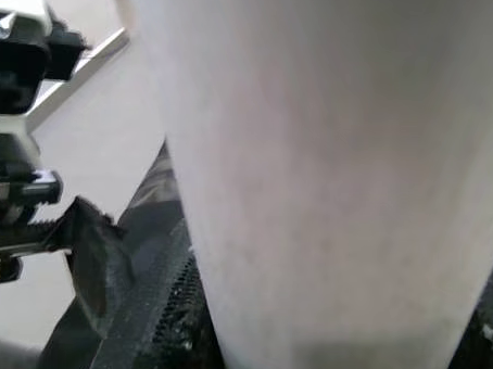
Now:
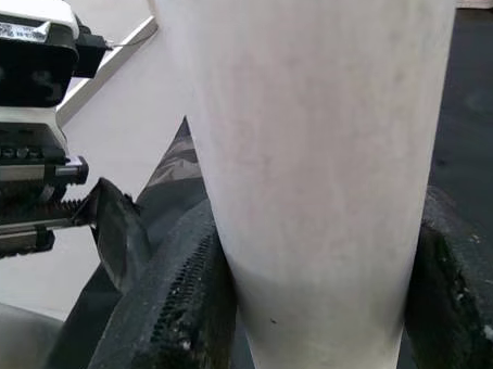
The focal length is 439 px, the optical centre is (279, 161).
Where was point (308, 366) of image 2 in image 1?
out of view
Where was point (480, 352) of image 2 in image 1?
on the gripper
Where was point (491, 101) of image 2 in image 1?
out of view
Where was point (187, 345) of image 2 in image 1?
on the gripper
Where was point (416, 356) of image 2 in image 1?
on the gripper
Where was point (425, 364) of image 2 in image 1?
on the gripper
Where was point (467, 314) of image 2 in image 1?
on the gripper
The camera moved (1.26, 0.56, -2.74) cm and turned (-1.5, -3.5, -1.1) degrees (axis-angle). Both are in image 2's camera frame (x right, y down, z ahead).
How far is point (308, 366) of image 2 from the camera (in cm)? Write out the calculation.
Match in image 1: out of view, so can't triangulate
Estimated depth ≈ 7.9 cm
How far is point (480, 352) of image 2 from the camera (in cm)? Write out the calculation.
Match in image 1: it moves with the camera, so can't triangulate
Estimated depth ≈ 5.8 cm
